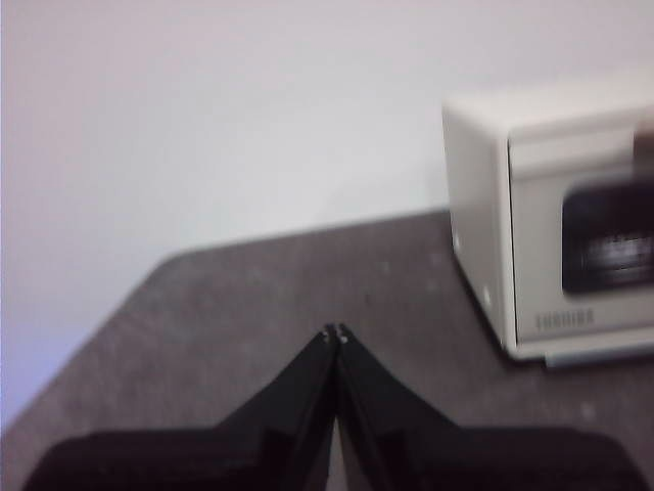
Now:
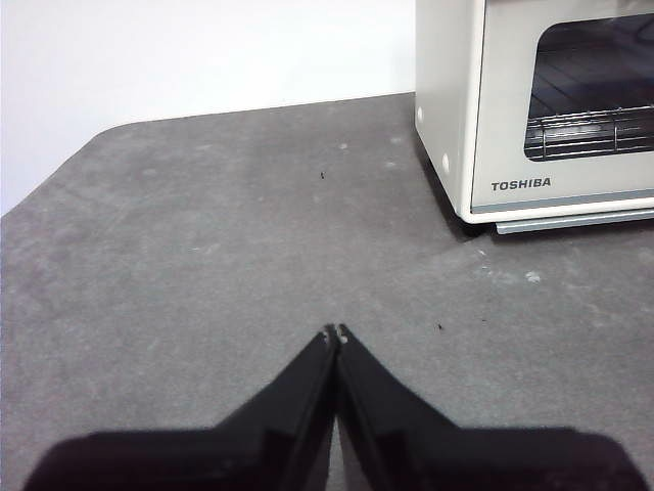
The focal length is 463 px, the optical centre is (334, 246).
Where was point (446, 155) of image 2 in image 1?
[486, 288]
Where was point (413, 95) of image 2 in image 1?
[448, 217]
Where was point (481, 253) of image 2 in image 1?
[533, 386]
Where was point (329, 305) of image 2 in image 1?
hidden
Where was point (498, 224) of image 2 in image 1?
[547, 356]
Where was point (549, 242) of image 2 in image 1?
[601, 373]
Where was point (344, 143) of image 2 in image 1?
[386, 265]
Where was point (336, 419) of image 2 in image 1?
on the gripper
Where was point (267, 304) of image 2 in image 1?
hidden
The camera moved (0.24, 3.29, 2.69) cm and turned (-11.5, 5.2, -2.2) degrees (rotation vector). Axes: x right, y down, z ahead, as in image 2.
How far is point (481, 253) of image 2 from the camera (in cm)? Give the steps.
Same point in image 1: (533, 386)
Lens distortion: small
Without the rotation = (533, 386) rotated by (11.5, -5.2, 2.2) degrees = (475, 292)
Disparity in y = 292 − 253 = 39 px
Pixels from centre = 292 − 246 = 46 px
Depth = (focal length × move down − pixels from centre × move ahead) / disparity = (463 × 3.29 − 46 × 2.69) / 39 = (1523.27 − 123.74) / 39 = 1399.53 / 39 = 35.9 cm
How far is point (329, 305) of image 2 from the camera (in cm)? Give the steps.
Same point in image 1: hidden, so can't triangulate
Depth ≈ 32.6 cm
